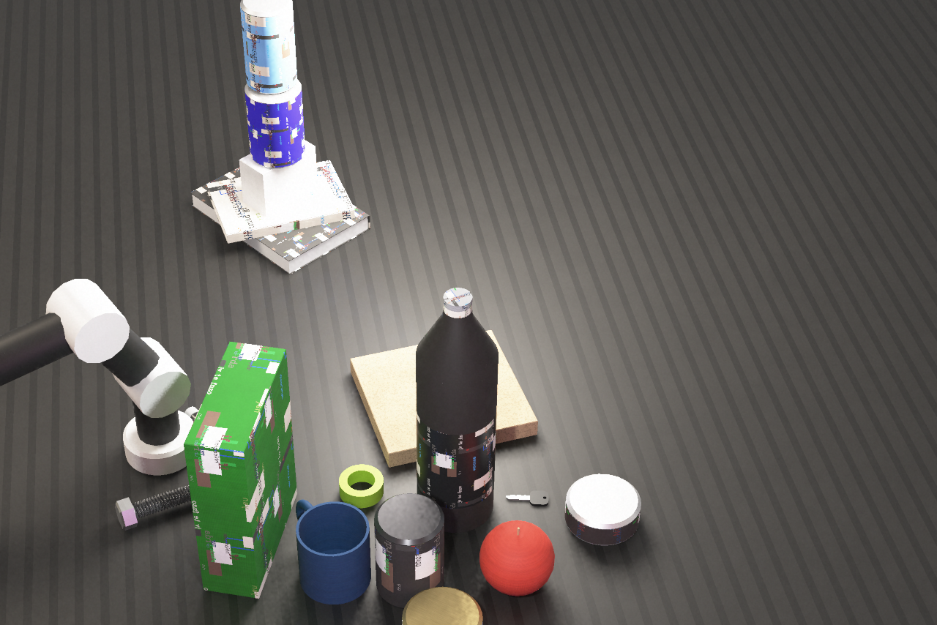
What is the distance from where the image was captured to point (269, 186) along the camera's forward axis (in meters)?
2.229

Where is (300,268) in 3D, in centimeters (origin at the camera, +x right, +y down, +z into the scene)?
(-22.6, -5.9, 223.3)

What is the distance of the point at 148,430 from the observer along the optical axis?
1912mm

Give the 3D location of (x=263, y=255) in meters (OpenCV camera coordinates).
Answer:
(-0.279, -0.077, 2.252)

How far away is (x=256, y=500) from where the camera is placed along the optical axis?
1732 mm

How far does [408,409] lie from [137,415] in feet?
1.051

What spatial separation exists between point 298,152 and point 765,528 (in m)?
0.798

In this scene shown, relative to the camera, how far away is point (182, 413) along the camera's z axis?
1969 mm

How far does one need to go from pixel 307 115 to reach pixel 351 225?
31.5cm

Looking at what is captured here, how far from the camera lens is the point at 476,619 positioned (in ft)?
5.705

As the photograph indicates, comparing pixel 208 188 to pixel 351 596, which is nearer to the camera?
pixel 351 596

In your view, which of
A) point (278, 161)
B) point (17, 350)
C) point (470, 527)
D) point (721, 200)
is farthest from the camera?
point (721, 200)

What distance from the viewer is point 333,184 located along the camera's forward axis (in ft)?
7.596

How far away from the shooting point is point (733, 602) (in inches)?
71.10

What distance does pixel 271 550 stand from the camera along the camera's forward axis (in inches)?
71.93

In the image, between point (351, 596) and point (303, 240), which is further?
point (303, 240)

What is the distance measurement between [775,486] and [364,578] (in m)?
0.499

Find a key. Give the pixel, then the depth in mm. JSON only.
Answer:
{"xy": [533, 498], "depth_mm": 1915}

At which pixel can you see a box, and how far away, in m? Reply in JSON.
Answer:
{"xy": [277, 183], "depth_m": 2.239}
